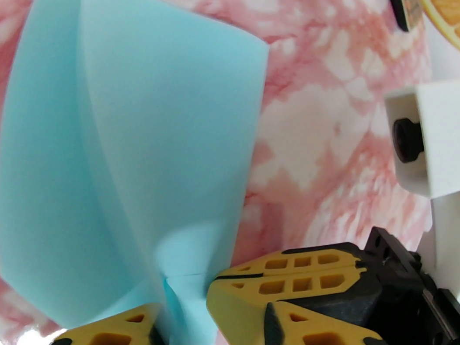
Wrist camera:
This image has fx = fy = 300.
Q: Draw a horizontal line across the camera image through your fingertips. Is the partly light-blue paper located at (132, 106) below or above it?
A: In the camera image, the partly light-blue paper located at (132, 106) is above the fingertips.
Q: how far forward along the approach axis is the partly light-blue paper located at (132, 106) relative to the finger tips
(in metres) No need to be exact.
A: 0.04 metres along the approach axis.
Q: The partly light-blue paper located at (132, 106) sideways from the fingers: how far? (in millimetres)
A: Maybe 21 millimetres left.
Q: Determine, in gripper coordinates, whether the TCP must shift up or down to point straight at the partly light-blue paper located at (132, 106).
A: You'd move up.
